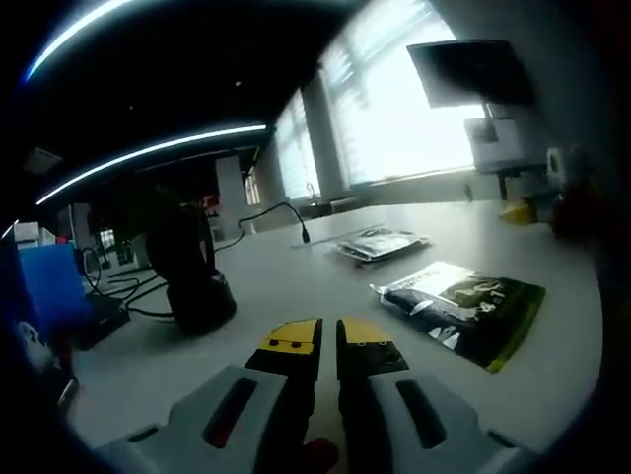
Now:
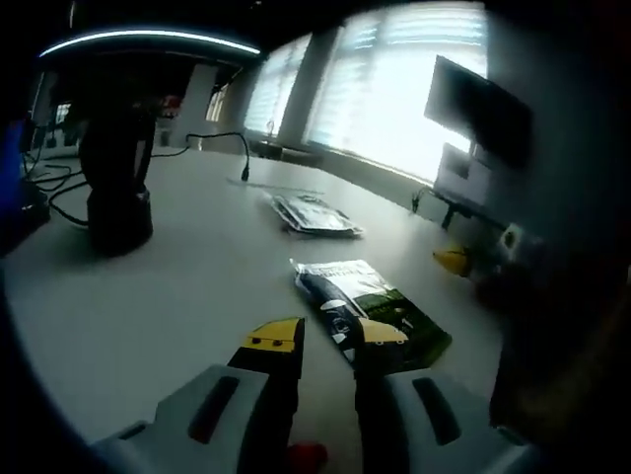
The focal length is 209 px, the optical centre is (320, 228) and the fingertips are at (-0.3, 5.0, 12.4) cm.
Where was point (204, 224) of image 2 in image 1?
[283, 287]
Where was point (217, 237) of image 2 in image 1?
[298, 293]
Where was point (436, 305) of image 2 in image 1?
[520, 266]
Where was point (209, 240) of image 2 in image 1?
[291, 297]
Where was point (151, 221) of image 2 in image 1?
[232, 297]
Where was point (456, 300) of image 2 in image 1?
[540, 251]
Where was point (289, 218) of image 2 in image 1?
[358, 255]
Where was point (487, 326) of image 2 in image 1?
[578, 261]
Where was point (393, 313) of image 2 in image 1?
[481, 292]
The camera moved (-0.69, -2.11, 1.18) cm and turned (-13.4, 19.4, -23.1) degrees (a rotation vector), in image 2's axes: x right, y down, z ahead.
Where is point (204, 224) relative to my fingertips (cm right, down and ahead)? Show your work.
Match in image 1: (283, 287)
Lens distortion: too large to triangulate
Estimated depth ~ 24.4 cm
Right of the camera ~ -15.3 cm
Down from the camera ~ -0.5 cm
Offset = (right, down, depth) - fingertips = (-15.3, -0.5, 24.4) - (-0.3, 5.0, 12.4) = (-15.0, -5.5, 12.0) cm
Between the fingers? no
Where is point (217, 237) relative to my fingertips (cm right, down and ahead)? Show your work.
Match in image 1: (298, 293)
Lens distortion: small
Without the rotation = (298, 293) rotated by (13.4, -19.4, 23.1) degrees = (208, 218)
Parallax in y = 218 - 237 = -19 px
Pixels from centre = 218 - 228 = -10 px
Depth = (focal length * move down - pixels from centre * move ahead) / parallax = (209 * (-2.11) - (-10) * 1.18) / (-19) = (-440.99 - (-11.8)) / (-19) = -429.19 / (-19) = 22.6 cm
Right of the camera ~ -12.3 cm
Down from the camera ~ 1.0 cm
Offset = (right, down, depth) - fingertips = (-12.3, 1.0, 22.6) - (-0.3, 5.0, 12.4) = (-12.0, -4.0, 10.2) cm
Between the fingers? no
